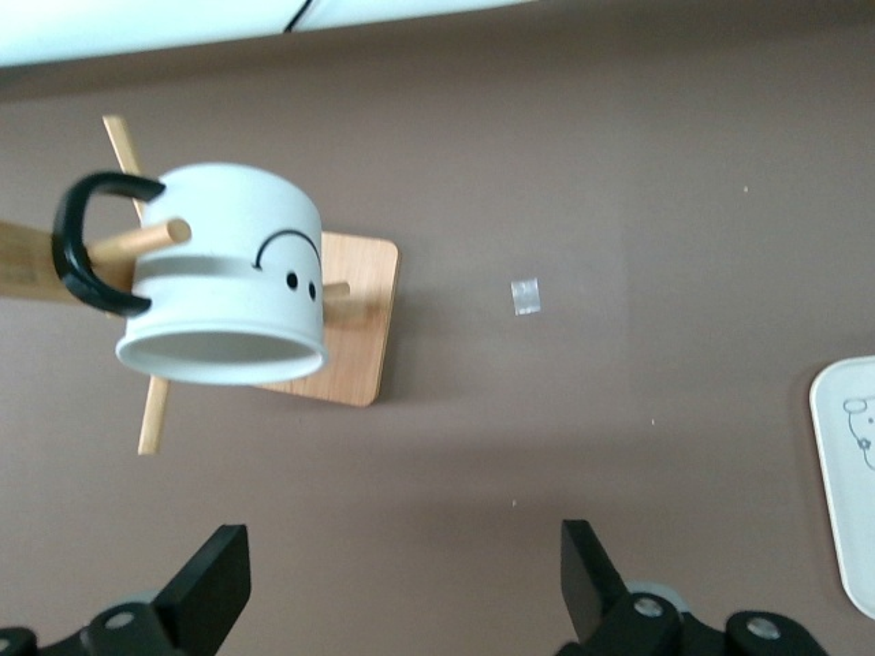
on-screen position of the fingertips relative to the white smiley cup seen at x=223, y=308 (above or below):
below
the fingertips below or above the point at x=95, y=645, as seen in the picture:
above
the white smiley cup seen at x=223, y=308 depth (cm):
22.2
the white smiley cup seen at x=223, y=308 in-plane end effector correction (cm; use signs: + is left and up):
8.2, 6.8
